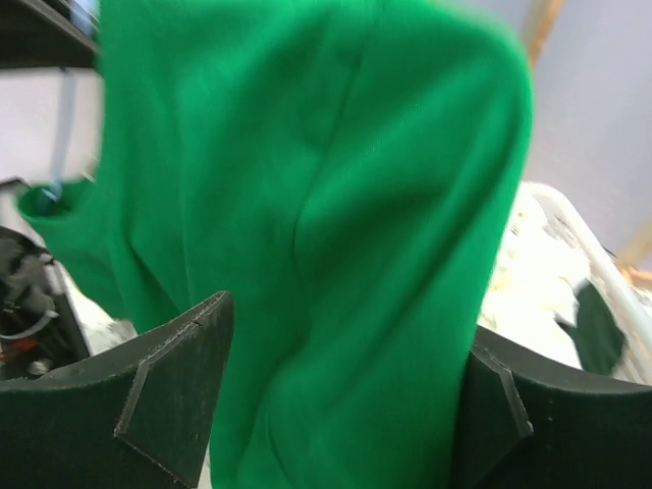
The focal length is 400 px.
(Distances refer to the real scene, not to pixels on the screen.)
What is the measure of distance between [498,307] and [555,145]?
1.328ft

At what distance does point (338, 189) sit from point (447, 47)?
47 mm

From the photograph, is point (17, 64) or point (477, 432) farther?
point (17, 64)

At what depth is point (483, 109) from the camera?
9.6 cm

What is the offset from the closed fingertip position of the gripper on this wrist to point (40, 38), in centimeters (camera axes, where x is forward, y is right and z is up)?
(5.7, -14.8, 12.9)

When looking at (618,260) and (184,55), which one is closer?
(184,55)

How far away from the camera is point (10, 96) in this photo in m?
0.598

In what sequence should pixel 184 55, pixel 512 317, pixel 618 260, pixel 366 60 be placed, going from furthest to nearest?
pixel 618 260, pixel 512 317, pixel 184 55, pixel 366 60

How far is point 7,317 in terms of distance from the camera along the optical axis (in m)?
0.446

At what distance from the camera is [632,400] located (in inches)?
1.70

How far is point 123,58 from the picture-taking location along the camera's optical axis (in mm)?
169

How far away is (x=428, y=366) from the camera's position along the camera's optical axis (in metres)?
0.096

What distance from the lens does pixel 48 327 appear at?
1.613 ft

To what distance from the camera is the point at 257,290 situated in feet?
0.476

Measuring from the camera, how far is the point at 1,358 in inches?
18.13

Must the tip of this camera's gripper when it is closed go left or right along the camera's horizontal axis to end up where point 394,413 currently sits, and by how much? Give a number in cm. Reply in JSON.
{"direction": "right", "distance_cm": 1.9}

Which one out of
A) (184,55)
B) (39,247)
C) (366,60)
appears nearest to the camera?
(366,60)

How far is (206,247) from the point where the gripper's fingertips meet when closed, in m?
0.048

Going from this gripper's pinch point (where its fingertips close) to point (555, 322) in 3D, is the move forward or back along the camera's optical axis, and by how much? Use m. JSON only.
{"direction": "forward", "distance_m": 0.260}

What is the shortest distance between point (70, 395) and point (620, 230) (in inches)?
30.51

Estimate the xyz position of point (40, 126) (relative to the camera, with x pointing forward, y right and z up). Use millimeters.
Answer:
(644, -466, 199)

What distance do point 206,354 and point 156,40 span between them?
12.1 centimetres

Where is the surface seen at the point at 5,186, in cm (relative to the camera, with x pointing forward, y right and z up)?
(66.6, -54.1, 10.5)

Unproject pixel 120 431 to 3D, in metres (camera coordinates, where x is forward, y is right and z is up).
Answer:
(0.069, -0.036, -0.032)

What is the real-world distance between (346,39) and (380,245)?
0.061 metres

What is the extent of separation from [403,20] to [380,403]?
0.332 ft
